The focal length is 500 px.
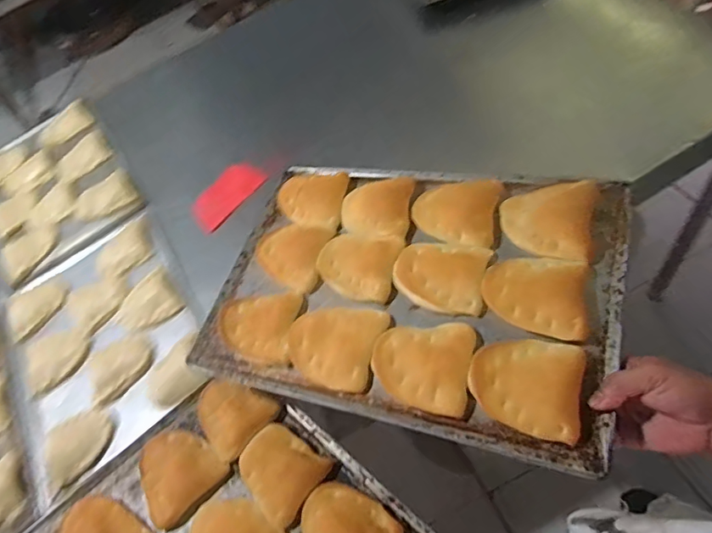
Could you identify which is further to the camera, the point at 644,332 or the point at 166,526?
the point at 644,332

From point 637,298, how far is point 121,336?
1.467 m

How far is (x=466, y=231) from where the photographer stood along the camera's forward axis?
58.8 centimetres

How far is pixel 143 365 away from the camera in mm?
834

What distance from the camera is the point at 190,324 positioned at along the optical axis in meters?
0.857

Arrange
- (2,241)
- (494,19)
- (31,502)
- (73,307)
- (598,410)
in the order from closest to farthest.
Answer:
(598,410) → (31,502) → (73,307) → (2,241) → (494,19)

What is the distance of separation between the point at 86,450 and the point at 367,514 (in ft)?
1.686

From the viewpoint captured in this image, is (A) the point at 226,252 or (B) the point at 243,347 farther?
(A) the point at 226,252

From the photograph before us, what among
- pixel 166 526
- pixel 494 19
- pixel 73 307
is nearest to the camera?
pixel 166 526

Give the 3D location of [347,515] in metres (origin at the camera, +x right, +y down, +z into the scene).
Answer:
(-0.010, 0.261, 0.526)

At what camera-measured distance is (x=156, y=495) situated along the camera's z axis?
0.556 metres

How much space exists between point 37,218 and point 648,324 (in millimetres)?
1694

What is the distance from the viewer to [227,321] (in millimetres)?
588

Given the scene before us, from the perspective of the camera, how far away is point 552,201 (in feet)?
1.875

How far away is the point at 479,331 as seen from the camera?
20.93 inches

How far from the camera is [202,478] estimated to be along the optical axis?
0.577 meters

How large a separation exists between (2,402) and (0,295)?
26.4 cm

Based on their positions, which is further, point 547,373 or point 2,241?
point 2,241

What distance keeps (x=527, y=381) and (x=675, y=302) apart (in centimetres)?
134.2

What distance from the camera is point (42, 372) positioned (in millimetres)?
869

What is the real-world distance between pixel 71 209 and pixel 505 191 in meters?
0.909

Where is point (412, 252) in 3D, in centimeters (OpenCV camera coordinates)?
(6.4, -1.6, 58.7)

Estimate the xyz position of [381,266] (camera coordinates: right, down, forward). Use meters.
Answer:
(0.029, 0.000, 0.592)
